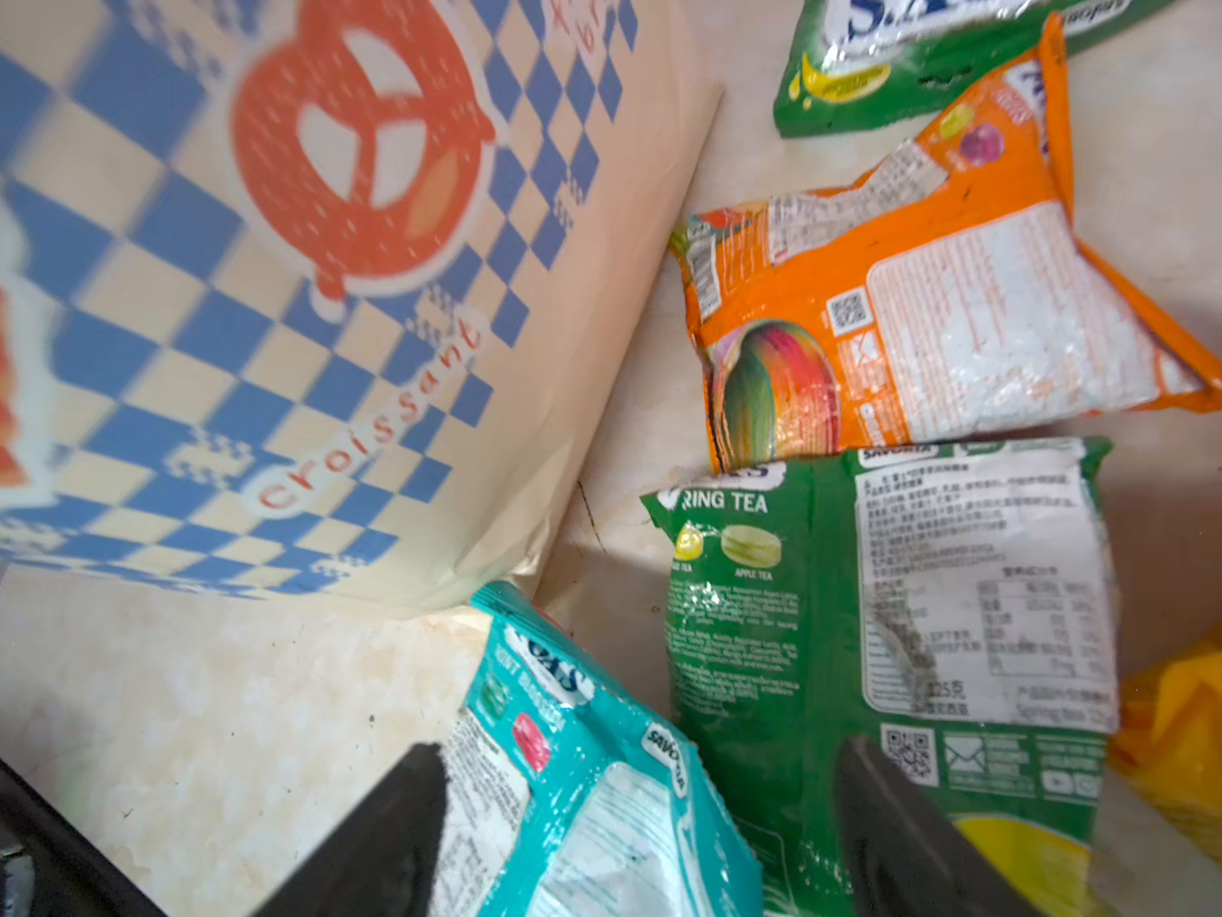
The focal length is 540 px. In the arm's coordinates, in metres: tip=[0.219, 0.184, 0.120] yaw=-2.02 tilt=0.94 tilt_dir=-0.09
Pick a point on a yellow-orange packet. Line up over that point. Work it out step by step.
Yellow-orange packet: pixel (903, 306)
Spot straight below the gripper: (747, 747)
Gap right in the picture ≈ 0.059 m
Gap up in the picture ≈ 0.117 m
Picture right, in the arm's axes = (cos(yaw), sin(yaw)) = (cos(-2.02), sin(-2.02)) = (-0.434, -0.901)
Picture up, in the arm's axes = (-sin(yaw), cos(yaw)) = (0.901, -0.434)
Move = gap right × picture right + gap up × picture up = 0.059 × (-0.434, -0.901) + 0.117 × (0.901, -0.434) = (0.080, -0.104) m
Goal = tip + move = (0.219, 0.184) + (0.080, -0.104) = (0.299, 0.080) m
Length of the move = √(0.080² + (-0.104)²) = 0.131 m
Lined up before the move (within 0.02 m)? 0.131 ≥ 0.02, so no
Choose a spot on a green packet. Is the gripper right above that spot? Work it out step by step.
Green packet: pixel (892, 588)
Spot straight below the gripper: (747, 747)
Gap right in the picture ≈ 0.043 m
Gap up in the picture ≈ 0.040 m
Picture right, in the arm's axes = (cos(yaw), sin(yaw)) = (cos(-2.02), sin(-2.02)) = (-0.434, -0.901)
Picture up, in the arm's axes = (-sin(yaw), cos(yaw)) = (0.901, -0.434)
Move = gap right × picture right + gap up × picture up = 0.043 × (-0.434, -0.901) + 0.040 × (0.901, -0.434) = (0.017, -0.056) m
Goal = tip + move = (0.219, 0.184) + (0.017, -0.056) = (0.236, 0.128) m
Length of the move = √(0.017² + (-0.056)²) = 0.059 m
Lined up (within 0.02 m)? 0.059 ≥ 0.02, so no
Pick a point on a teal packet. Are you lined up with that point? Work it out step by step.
Teal packet: pixel (597, 862)
Spot straight below the gripper: (747, 747)
Gap right in the picture ≈ -0.049 m
Gap up in the picture ≈ -0.031 m
Picture right, in the arm's axes = (cos(yaw), sin(yaw)) = (cos(-2.02), sin(-2.02)) = (-0.434, -0.901)
Picture up, in the arm's axes = (-sin(yaw), cos(yaw)) = (0.901, -0.434)
Move = gap right × picture right + gap up × picture up = -0.049 × (-0.434, -0.901) + (-0.031) × (0.901, -0.434) = (-0.007, 0.058) m
Goal = tip + move = (0.219, 0.184) + (-0.007, 0.058) = (0.212, 0.242) m
Length of the move = √((-0.007)² + 0.058²) = 0.058 m
Lined up (within 0.02 m)? 0.058 ≥ 0.02, so no
